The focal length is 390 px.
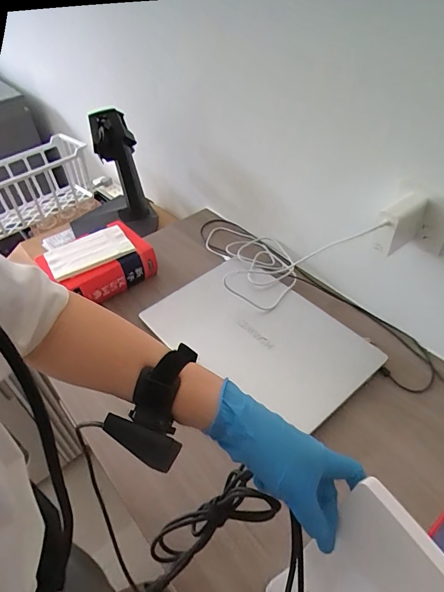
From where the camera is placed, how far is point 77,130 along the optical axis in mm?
1326

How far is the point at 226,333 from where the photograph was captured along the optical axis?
68.0 centimetres

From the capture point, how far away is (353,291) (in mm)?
715

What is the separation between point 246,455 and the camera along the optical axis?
0.323 m

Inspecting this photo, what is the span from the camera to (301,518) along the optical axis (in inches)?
12.59

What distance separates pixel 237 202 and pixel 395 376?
1.642ft

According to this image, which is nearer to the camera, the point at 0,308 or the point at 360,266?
the point at 0,308

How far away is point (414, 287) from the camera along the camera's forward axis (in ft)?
2.012

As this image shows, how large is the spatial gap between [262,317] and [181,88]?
0.498 metres

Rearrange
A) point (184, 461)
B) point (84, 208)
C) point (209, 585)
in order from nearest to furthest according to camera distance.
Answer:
point (209, 585)
point (184, 461)
point (84, 208)

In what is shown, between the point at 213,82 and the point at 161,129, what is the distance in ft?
0.948

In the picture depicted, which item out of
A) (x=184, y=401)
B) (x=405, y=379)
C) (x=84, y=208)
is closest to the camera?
(x=184, y=401)

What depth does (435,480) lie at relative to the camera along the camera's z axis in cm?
49.4

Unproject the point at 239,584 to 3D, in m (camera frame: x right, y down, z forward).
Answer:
(0.019, 0.323, 0.441)

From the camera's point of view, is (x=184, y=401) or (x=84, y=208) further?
(x=84, y=208)

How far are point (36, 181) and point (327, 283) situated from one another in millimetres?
895

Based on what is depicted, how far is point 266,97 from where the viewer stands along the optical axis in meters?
0.549

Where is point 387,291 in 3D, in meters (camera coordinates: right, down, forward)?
(0.278, -0.008, 0.659)

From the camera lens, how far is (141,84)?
36.55 inches

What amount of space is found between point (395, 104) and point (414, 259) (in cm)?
29.6

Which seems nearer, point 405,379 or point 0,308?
point 0,308

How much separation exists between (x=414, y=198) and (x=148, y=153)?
73.7 cm

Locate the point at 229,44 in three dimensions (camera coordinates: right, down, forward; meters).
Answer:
(0.011, -0.371, 0.581)
